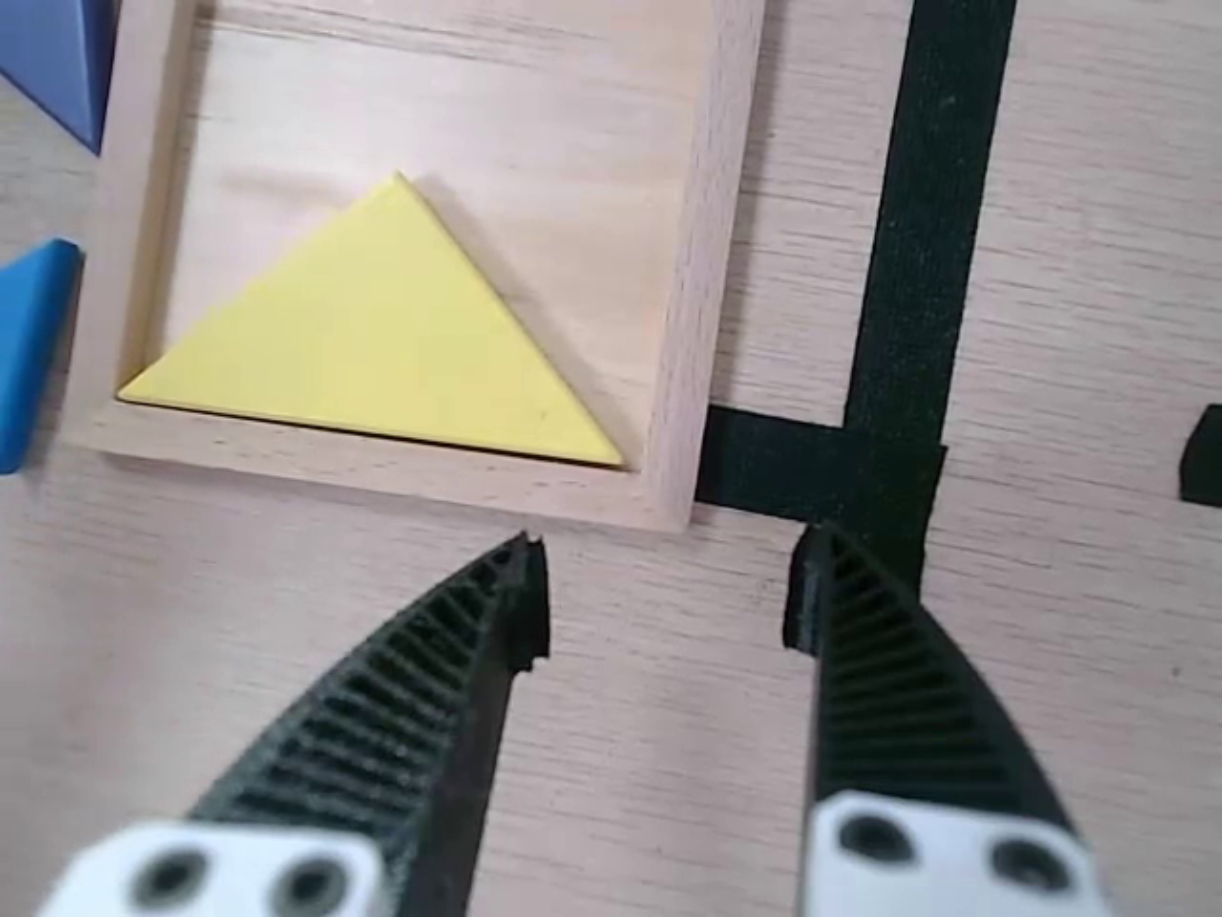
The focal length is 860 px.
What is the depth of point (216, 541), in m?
0.173
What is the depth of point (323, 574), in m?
0.171
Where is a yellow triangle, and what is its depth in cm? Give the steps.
Pixel: (375, 333)
Endpoints: (370, 431), (403, 180)
Size in pixels = sqrt((403 - 370)^2 + (431 - 180)^2) = 253 px
True size: about 4.7 cm
Depth = focal length * true size / size in pixels = 860 * 4.7 / 253 = 16.0 cm
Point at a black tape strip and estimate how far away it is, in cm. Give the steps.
Pixel: (1203, 457)
Endpoints: (1200, 421), (1200, 503)
Size in pixels = 503 - 421 = 82 px
True size: about 1.5 cm
Depth = focal length * true size / size in pixels = 860 * 1.5 / 82 = 15.7 cm
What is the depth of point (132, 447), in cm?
16.6
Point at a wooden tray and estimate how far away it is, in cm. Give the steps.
Pixel: (569, 132)
Endpoints: (99, 179), (725, 267)
Size in pixels = sqrt((725 - 99)^2 + (267 - 179)^2) = 632 px
True size: about 12.1 cm
Depth = focal length * true size / size in pixels = 860 * 12.1 / 632 = 16.5 cm
